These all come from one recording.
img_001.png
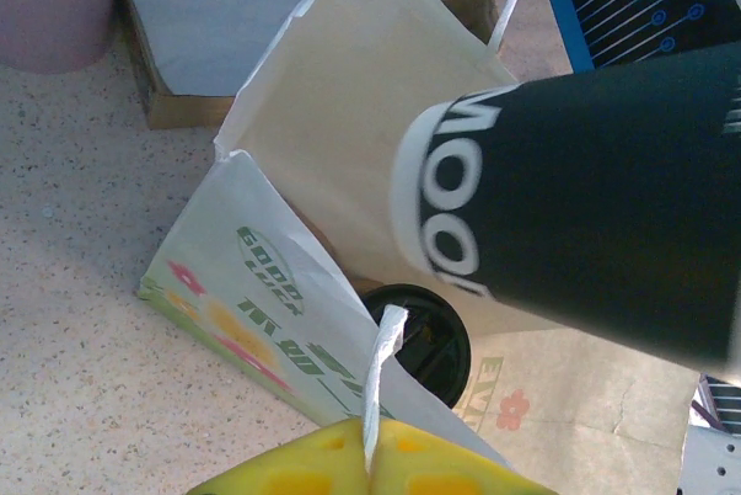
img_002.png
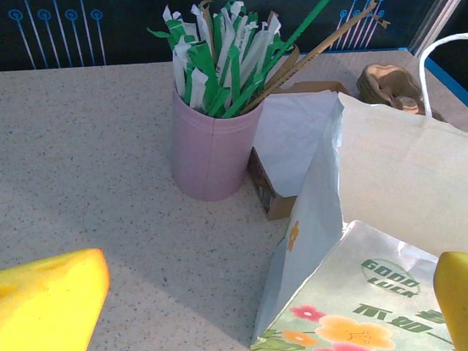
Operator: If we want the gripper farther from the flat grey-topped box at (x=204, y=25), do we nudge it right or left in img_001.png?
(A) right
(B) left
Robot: (A)
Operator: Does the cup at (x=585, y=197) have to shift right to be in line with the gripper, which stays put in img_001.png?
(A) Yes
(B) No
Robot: (B)
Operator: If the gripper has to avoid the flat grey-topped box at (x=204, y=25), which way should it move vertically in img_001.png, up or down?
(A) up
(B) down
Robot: (B)
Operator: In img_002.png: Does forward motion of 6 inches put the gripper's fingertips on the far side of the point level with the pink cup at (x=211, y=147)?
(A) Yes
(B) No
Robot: (B)
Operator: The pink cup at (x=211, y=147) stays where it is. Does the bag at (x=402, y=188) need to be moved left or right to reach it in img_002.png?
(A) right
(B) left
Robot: (B)
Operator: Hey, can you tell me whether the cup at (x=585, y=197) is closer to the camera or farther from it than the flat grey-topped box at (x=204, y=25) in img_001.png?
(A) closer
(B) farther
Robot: (A)
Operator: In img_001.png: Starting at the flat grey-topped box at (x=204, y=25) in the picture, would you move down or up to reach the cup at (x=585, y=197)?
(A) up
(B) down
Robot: (B)
